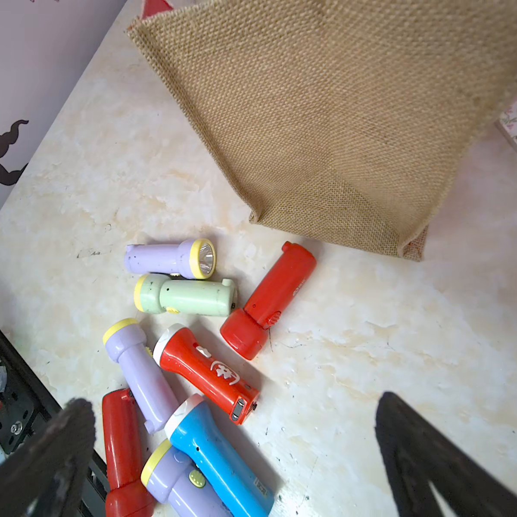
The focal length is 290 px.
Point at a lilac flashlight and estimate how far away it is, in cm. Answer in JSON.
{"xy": [189, 259], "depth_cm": 33.5}
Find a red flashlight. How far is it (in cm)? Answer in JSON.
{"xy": [249, 322], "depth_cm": 29.4}
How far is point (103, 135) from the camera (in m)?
0.525
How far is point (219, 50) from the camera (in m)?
0.160
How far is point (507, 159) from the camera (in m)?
0.288
